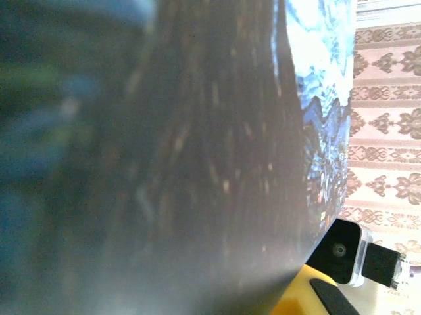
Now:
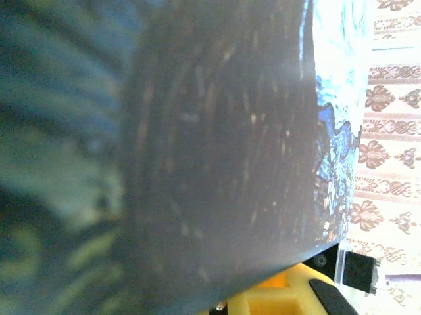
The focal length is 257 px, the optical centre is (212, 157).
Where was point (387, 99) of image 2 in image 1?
[360, 65]
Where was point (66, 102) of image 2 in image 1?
out of view
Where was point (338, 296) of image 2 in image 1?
on the gripper
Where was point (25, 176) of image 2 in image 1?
out of view
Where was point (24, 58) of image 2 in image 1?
out of view
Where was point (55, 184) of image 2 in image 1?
out of view
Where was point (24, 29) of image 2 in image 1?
out of view
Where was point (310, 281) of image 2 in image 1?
on the gripper
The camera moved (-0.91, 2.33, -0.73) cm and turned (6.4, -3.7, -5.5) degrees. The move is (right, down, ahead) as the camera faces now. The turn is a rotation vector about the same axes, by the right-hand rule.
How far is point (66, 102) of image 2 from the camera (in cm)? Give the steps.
Same point in image 1: out of view, so can't triangulate
Depth ~ 3.6 cm
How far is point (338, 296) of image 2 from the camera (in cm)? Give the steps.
Same point in image 1: it moves with the camera, so can't triangulate
Depth ~ 5.7 cm
